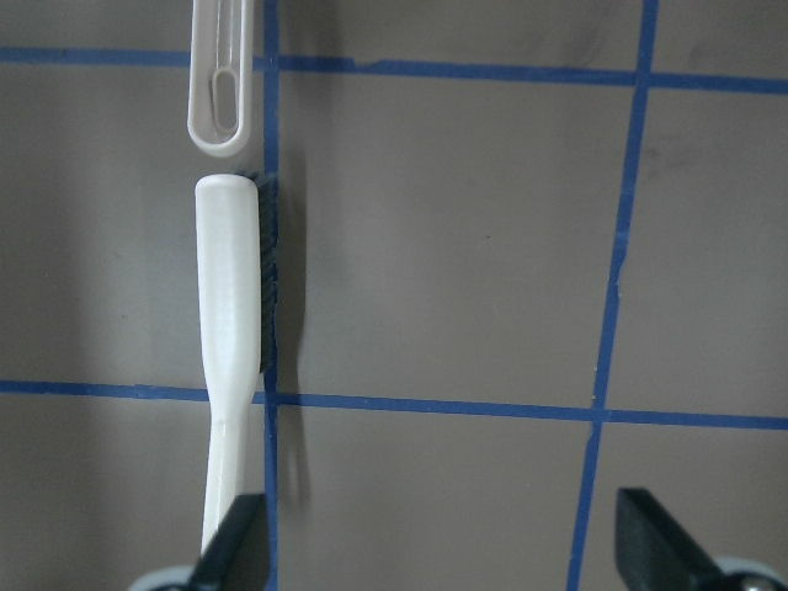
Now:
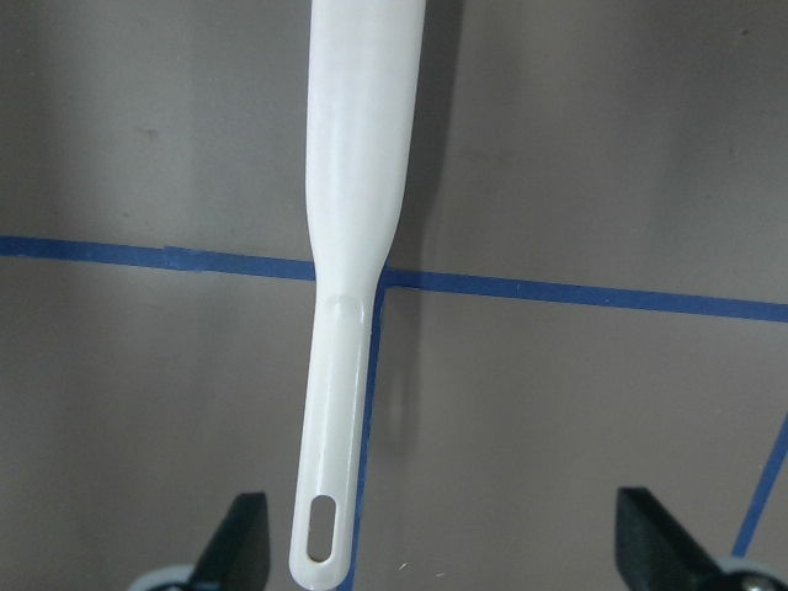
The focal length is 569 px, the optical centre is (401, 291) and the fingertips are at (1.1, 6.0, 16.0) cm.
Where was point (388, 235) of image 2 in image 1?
[252, 382]
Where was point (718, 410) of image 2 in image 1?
[527, 486]
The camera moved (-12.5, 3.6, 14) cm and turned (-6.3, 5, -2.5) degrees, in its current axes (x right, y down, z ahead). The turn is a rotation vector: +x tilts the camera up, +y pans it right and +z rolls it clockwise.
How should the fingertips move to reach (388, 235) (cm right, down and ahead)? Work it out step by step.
In image 1: (252, 382)
Lens distortion: small
Corrected for the turn = (252, 382) rotated by (6.3, -5, 2.5) degrees = (197, 313)
Parallax in x = 197 - 388 = -191 px
Pixels from centre = 197 - 401 = -204 px
Depth = (focal length · move right - pixels from centre · move ahead) / parallax = (569 · (-12.5) - (-204) · 14) / (-191) = (-7112.5 - (-2856)) / (-191) = -4256.5 / (-191) = 22.3 cm
Right of the camera = (x - centre x) · depth / focal length = (388 - 401) · 22.3 / 569 = -0.5 cm
Down from the camera = (y - centre y) · depth / focal length = (235 - 291) · 22.3 / 569 = -2.2 cm
From the fingertips = (right, down, depth) - fingertips = (-0.5, -2.2, 22.3) - (1.1, 6.0, 16.0) = (-1.6, -8.2, 6.3) cm
Is that point where the fingertips would close? no
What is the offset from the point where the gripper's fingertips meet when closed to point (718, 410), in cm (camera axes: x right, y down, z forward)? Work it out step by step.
In image 1: (527, 486)
Lens distortion: small
Corrected for the turn = (527, 486) rotated by (6.3, -5, 2.5) degrees = (466, 420)
Parallax in x = 466 - 718 = -252 px
Pixels from centre = 466 - 401 = 65 px
Depth = (focal length · move right - pixels from centre · move ahead) / parallax = (569 · (-12.5) - 65 · 14) / (-252) = (-7112.5 - 910) / (-252) = -8022.5 / (-252) = 31.8 cm
Right of the camera = (x - centre x) · depth / focal length = (718 - 401) · 31.8 / 569 = 17.7 cm
Down from the camera = (y - centre y) · depth / focal length = (410 - 291) · 31.8 / 569 = 6.7 cm
From the fingertips = (right, down, depth) - fingertips = (17.7, 6.7, 31.8) - (1.1, 6.0, 16.0) = (16.6, 0.7, 15.8) cm
Is that point where the fingertips would close? no
